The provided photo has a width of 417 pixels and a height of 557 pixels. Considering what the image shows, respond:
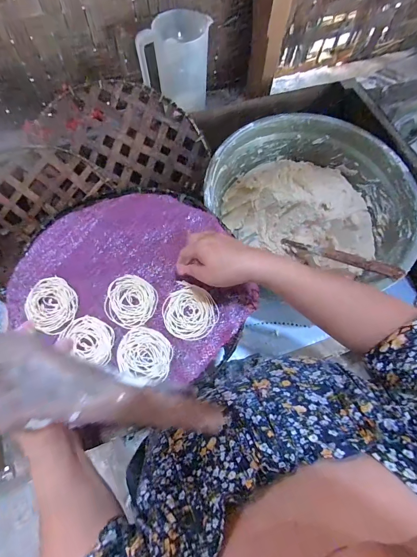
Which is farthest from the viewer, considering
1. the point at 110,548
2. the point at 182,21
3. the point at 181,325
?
the point at 182,21

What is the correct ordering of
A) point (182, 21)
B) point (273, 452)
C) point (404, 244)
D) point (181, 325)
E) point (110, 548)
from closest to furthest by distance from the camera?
point (273, 452), point (110, 548), point (181, 325), point (404, 244), point (182, 21)

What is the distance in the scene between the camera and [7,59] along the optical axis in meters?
0.571

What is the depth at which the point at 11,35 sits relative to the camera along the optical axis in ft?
1.773

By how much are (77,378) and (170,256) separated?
0.922ft

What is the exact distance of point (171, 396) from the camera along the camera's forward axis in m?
0.228

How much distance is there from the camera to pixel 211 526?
0.210 metres

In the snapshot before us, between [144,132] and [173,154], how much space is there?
0.234ft

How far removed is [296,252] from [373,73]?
21.98 inches

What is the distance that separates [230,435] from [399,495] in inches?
5.41

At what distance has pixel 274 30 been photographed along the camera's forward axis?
1.951 ft

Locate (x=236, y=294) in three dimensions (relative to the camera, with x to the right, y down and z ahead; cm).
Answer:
(4.2, 2.5, 43.8)

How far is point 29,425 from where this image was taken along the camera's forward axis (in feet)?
0.661

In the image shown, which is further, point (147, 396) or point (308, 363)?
point (308, 363)

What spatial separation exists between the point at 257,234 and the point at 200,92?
0.345 metres

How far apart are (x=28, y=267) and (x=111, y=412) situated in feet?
1.093

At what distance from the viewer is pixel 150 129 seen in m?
0.612

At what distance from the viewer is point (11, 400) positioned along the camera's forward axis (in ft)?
0.656

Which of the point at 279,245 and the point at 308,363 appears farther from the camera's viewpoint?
the point at 279,245

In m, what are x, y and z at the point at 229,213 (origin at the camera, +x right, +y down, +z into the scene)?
(0.049, -0.157, 0.709)

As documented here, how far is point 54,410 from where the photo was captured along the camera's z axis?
0.676 feet

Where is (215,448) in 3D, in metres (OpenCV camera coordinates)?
(0.007, 0.162, 0.275)

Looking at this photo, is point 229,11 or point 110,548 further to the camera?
point 229,11
